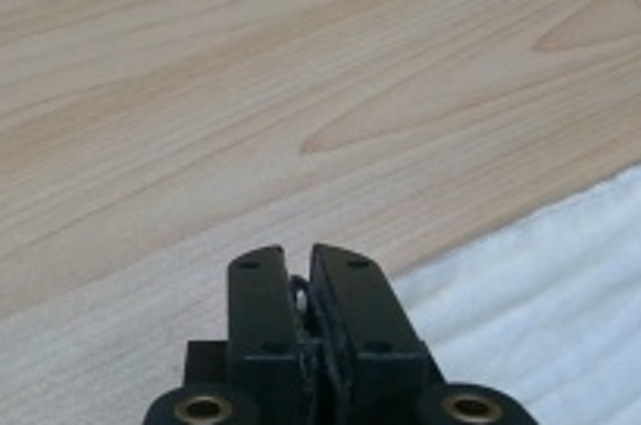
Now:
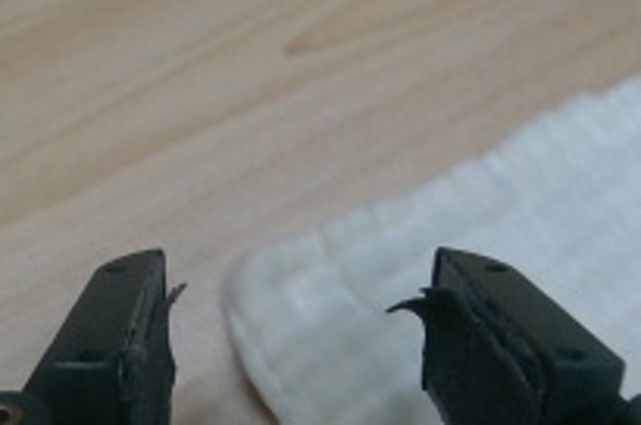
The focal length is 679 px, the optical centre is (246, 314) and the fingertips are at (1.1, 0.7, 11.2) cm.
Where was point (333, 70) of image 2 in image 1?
[345, 169]
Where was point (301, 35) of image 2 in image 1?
[317, 134]
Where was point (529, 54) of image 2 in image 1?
[525, 165]
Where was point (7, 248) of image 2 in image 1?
[39, 326]
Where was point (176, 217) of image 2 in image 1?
[196, 306]
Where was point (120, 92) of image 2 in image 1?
[145, 178]
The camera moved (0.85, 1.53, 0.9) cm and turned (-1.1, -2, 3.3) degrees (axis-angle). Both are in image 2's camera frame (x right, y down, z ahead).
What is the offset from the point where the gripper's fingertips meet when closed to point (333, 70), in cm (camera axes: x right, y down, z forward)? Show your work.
Same point in image 1: (345, 169)
Lens distortion: small
With the camera's turn undone = (345, 169) rotated by (1.1, 2, -3.3) degrees = (361, 148)
Disparity in y = 148 - 70 = 78 px
Pixels from centre = 148 - 314 = -166 px
Depth = (focal length * move down - pixels from centre * move ahead) / disparity = (679 * 1.53 - (-166) * 0.9) / 78 = (1038.87 - (-149.4)) / 78 = 1188.27 / 78 = 15.2 cm
Right of the camera = (x - centre x) * depth / focal length = (333 - 246) * 15.2 / 679 = 1.9 cm
Down from the camera = (y - centre y) * depth / focal length = (70 - 314) * 15.2 / 679 = -5.5 cm
Offset = (right, down, depth) - fingertips = (1.9, -5.5, 15.2) - (1.1, 0.7, 11.2) = (0.8, -6.2, 4.0) cm
Would closing now pinch that exact spot? no
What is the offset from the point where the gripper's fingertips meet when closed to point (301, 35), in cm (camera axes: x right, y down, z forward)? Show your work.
Same point in image 1: (317, 134)
Lens distortion: small
With the camera's turn undone = (317, 134) rotated by (1.1, 2, -3.3) degrees = (331, 115)
Disparity in y = 115 - 35 = 80 px
Pixels from centre = 115 - 314 = -199 px
Depth = (focal length * move down - pixels from centre * move ahead) / disparity = (679 * 1.53 - (-199) * 0.9) / 80 = (1038.87 - (-179.1)) / 80 = 1217.97 / 80 = 15.2 cm
Right of the camera = (x - centre x) * depth / focal length = (301 - 246) * 15.2 / 679 = 1.2 cm
Down from the camera = (y - centre y) * depth / focal length = (35 - 314) * 15.2 / 679 = -6.2 cm
Offset = (right, down, depth) - fingertips = (1.2, -6.2, 15.2) - (1.1, 0.7, 11.2) = (0.1, -6.9, 4.0) cm
Would closing now pinch that exact spot? no
